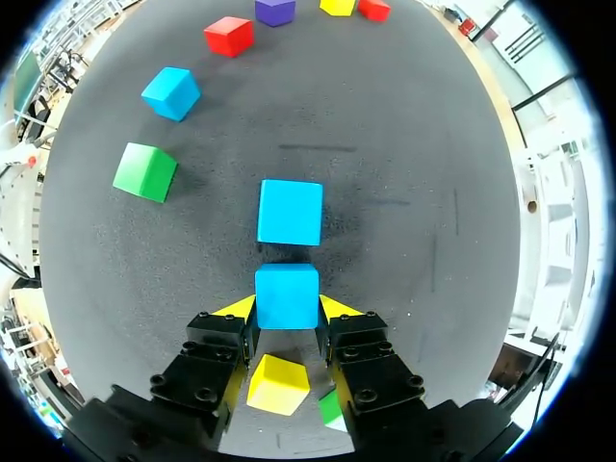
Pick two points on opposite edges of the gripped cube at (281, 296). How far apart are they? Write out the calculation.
Real span: about 2.9 cm
Edges: (255, 296), (319, 296)
Span in the image = 319 - 255 = 64 px
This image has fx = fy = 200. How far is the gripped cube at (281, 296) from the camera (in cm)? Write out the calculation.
Distance = focal length * real span / span in the image = 200 * 2.9 / 64 = 9.1 cm
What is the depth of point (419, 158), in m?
0.134
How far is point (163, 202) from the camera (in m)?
0.119
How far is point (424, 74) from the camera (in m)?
0.143
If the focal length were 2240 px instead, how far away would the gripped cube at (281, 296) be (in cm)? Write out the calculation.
Distance = focal length * real span / span in the image = 2240 * 2.9 / 64 = 101.5 cm
